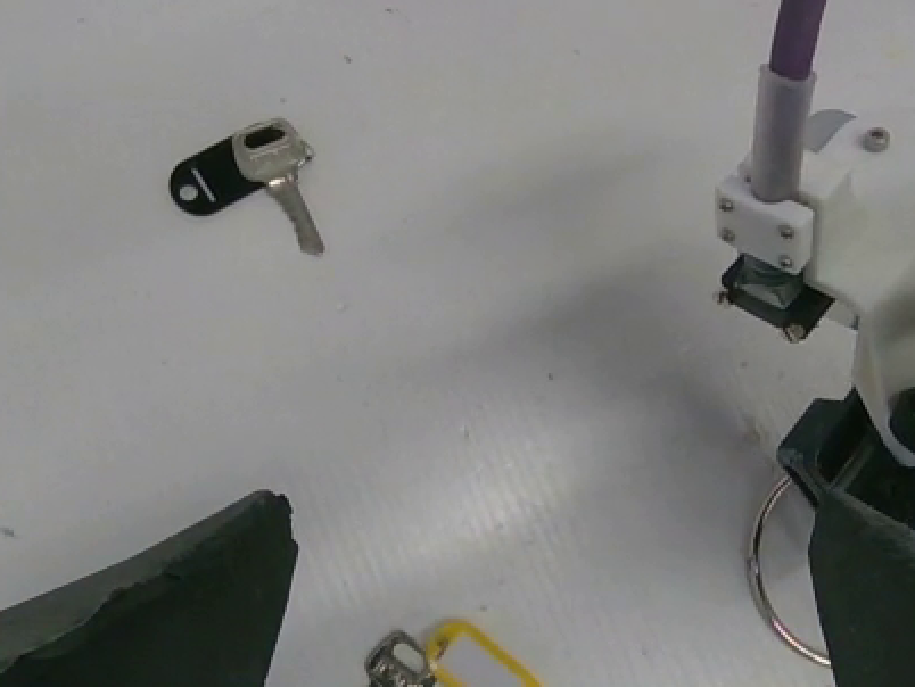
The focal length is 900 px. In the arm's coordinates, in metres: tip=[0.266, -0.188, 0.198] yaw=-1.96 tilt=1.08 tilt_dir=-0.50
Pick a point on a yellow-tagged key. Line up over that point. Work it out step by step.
Yellow-tagged key: at (470, 663)
Where the gripper would land: (461, 543)
Error right in the image: about 0.004 m
Error up in the image: about -0.042 m
Image right, in the arm's axes = (cos(yaw), sin(yaw)) = (cos(-1.96), sin(-1.96)) = (-0.379, -0.925)
Image up, in the arm's axes = (-sin(yaw), cos(yaw)) = (0.925, -0.379)
Move = error right * image right + error up * image up = 0.004 * (-0.379, -0.925) + (-0.042) * (0.925, -0.379) = (-0.040, 0.012) m
New position = tip + move = (0.266, -0.188) + (-0.040, 0.012) = (0.226, -0.176) m
Length of the move = sqrt((-0.040)^2 + 0.012^2) = 0.042 m
Lined up before moving (within 0.02 m)? 0.042 >= 0.02, so no
